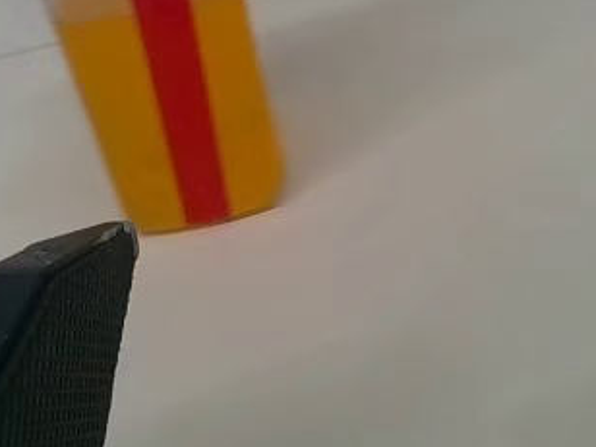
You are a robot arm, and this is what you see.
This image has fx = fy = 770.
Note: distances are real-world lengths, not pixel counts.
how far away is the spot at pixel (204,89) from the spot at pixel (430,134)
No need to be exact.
Roughly 0.06 m in a straight line.
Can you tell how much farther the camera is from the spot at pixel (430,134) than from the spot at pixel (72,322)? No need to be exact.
Roughly 0.12 m farther from the camera.
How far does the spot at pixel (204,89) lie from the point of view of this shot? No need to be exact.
Approximately 0.17 m.
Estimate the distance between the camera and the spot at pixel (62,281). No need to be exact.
It's 0.08 m away.
